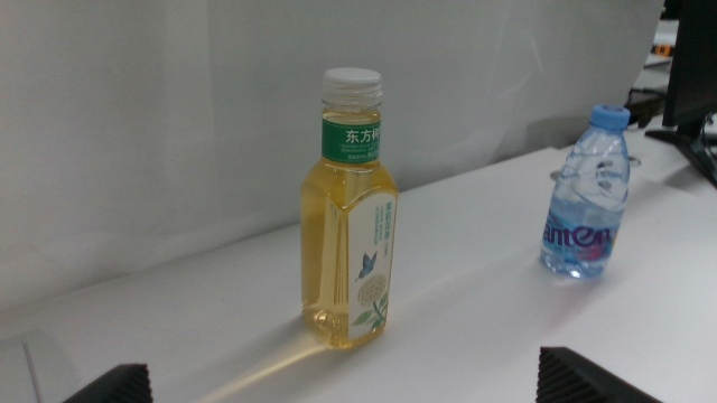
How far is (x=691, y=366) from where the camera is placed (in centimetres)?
36.5

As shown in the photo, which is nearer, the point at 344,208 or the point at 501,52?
the point at 344,208

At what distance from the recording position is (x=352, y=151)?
30.2cm

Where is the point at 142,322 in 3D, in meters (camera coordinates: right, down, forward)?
(-0.175, 0.093, 0.404)

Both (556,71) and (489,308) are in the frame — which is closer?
(489,308)

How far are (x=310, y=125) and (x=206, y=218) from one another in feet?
0.449

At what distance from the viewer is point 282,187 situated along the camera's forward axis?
520 mm

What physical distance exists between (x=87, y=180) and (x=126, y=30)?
0.117 meters

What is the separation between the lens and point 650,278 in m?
0.466

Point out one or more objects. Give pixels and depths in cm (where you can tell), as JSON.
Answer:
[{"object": "yellow-drink bottle", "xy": [348, 213], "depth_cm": 31.1}, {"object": "water bottle", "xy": [585, 190]}]

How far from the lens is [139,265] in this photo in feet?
1.472

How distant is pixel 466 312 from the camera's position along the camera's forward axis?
41.0 cm

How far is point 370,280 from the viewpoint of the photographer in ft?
1.160

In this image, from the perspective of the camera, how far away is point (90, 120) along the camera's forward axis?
0.370 meters

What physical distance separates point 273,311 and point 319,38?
0.252 meters

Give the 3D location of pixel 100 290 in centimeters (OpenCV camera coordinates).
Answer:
(-22.5, 7.3, 43.6)

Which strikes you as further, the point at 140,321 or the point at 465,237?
the point at 465,237

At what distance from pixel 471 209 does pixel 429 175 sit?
0.132 metres
